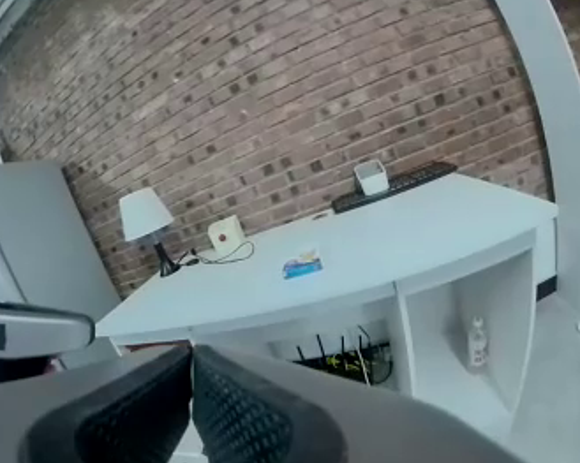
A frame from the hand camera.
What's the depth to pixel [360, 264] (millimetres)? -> 567 millimetres
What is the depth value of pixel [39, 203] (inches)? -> 33.3 inches
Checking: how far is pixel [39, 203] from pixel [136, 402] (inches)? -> 52.7 inches
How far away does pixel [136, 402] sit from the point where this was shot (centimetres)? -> 6.0 centimetres
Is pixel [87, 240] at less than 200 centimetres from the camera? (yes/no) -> yes
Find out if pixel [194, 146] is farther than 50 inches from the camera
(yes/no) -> no
